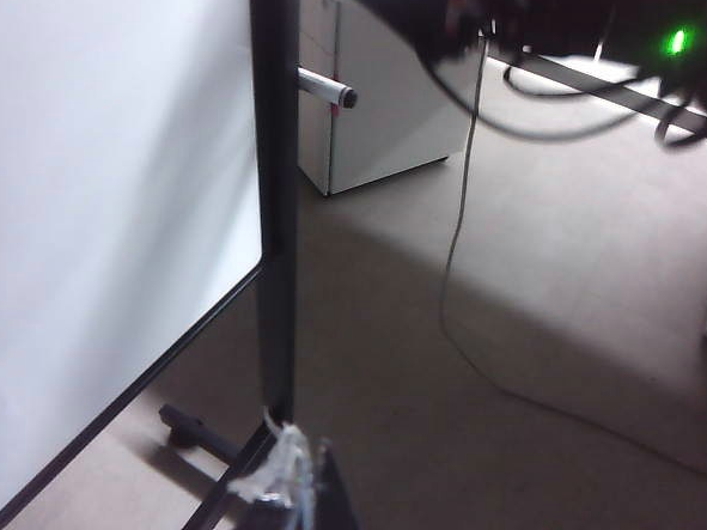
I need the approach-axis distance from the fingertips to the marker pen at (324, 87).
Around 14.6 inches to go.
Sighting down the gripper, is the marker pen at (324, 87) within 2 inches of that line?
Yes
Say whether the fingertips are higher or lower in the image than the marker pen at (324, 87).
In the image, the fingertips appear lower than the marker pen at (324, 87).
